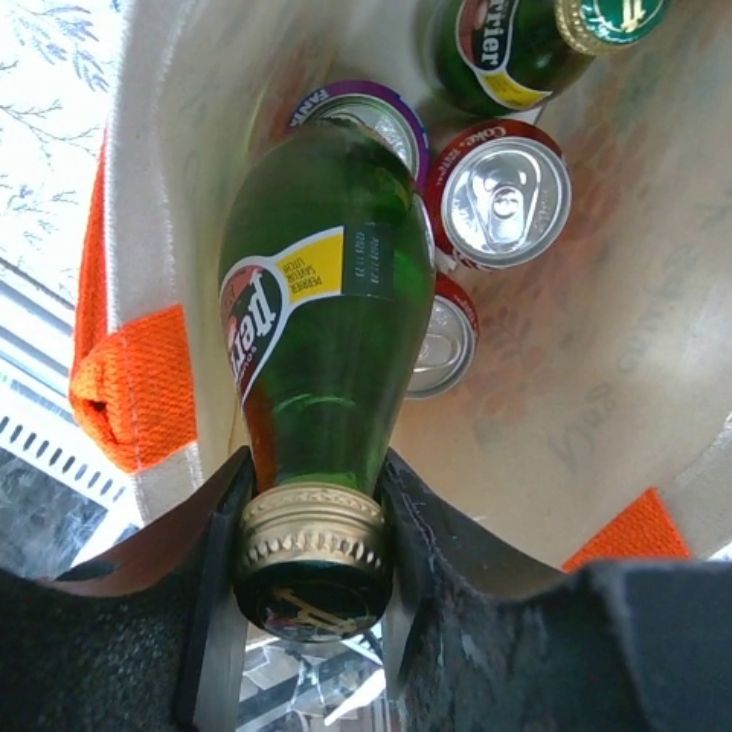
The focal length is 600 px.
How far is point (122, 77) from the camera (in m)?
0.112
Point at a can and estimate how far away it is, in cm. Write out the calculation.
Location: (497, 197)
Edge pixels: (481, 124), (517, 264)
Size in pixels = sqrt((517 - 481)^2 + (264 - 124)^2) = 145 px
Real size: about 6.2 cm
Depth = focal length * real size / size in pixels = 600 * 6.2 / 145 = 25.7 cm
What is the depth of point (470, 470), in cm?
27.3
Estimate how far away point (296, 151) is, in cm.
14.8
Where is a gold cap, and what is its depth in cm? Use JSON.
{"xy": [314, 545], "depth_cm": 9.6}
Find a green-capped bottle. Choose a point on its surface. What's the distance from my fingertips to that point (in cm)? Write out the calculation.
Where the fingertips would meet: at (315, 447), depth: about 14.9 cm
Green-capped bottle: at (328, 250), depth: about 13.0 cm
Forward = object depth - fingertip depth = 13.0 - 14.9 = -1.9 cm
Right of the fingertips: about 0.3 cm
Down from the fingertips: about -4.5 cm
Distance = sqrt(forward^2 + right^2 + down^2) = sqrt((-1.9)^2 + 0.3^2 + (-4.5)^2) = 4.9 cm
